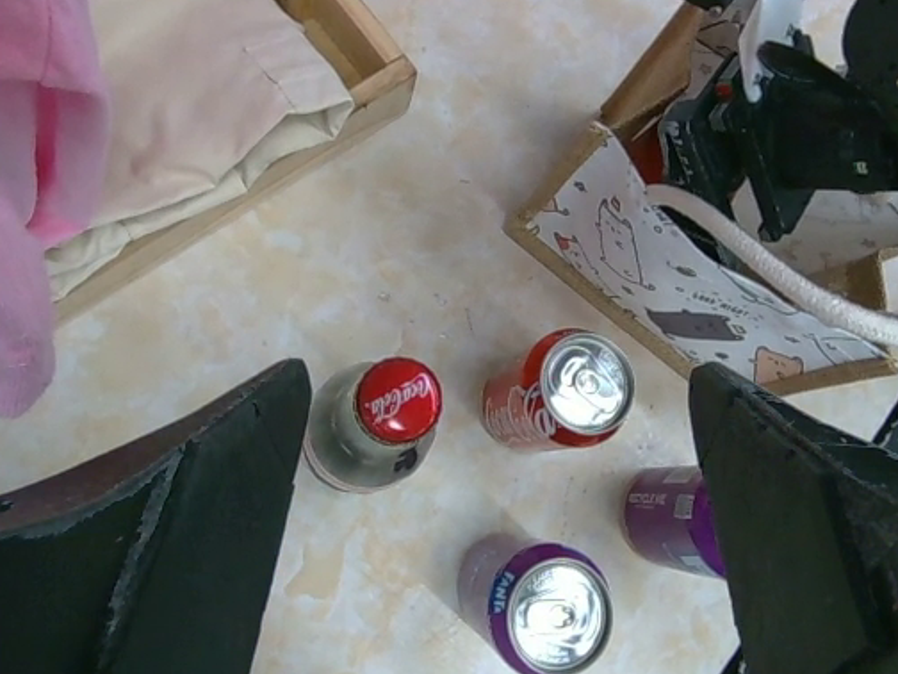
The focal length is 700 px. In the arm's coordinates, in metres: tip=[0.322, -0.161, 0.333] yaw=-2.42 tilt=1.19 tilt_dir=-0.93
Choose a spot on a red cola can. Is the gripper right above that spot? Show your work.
Red cola can: pixel (563, 396)
Going straight down, the gripper lands at: (411, 471)
Gap right in the picture: about 0.072 m
Gap up in the picture: about 0.033 m
Picture right, in the arm's axes = (cos(yaw), sin(yaw)) = (cos(-2.42), sin(-2.42)) = (-0.751, -0.661)
Picture up, in the arm's axes = (-sin(yaw), cos(yaw)) = (0.661, -0.751)
Move = gap right * picture right + gap up * picture up = 0.072 * (-0.751, -0.661) + 0.033 * (0.661, -0.751) = (-0.032, -0.072) m
New position = tip + move = (0.322, -0.161) + (-0.032, -0.072) = (0.290, -0.233) m
Length of the move = sqrt((-0.032)^2 + (-0.072)^2) = 0.079 m
Lined up (within 0.02 m)? 0.079 >= 0.02, so no
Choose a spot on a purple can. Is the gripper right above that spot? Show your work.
Purple can: pixel (535, 598)
Going straight down, the gripper lands at: (411, 471)
Gap right in the picture: about 0.057 m
Gap up in the picture: about -0.066 m
Picture right, in the arm's axes = (cos(yaw), sin(yaw)) = (cos(-2.42), sin(-2.42)) = (-0.751, -0.661)
Picture up, in the arm's axes = (-sin(yaw), cos(yaw)) = (0.661, -0.751)
Move = gap right * picture right + gap up * picture up = 0.057 * (-0.751, -0.661) + (-0.066) * (0.661, -0.751) = (-0.086, 0.012) m
New position = tip + move = (0.322, -0.161) + (-0.086, 0.012) = (0.236, -0.149) m
Length of the move = sqrt((-0.086)^2 + 0.012^2) = 0.087 m
Lined up (within 0.02 m)? 0.087 >= 0.02, so no
